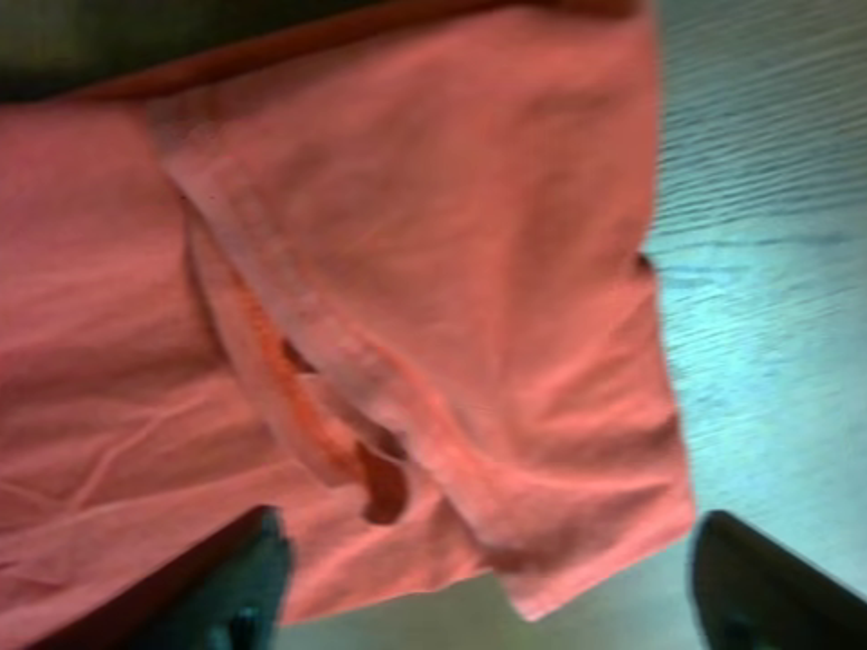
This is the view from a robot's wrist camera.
Across and up/down, how far is the fabric located at (286, 278) from where the TCP is pointing? In meters, please.
Answer:
Left: 0.057 m, up: 0.015 m
Range to the fabric located at (286, 278)? In meters, please.
Answer:
0.163 m
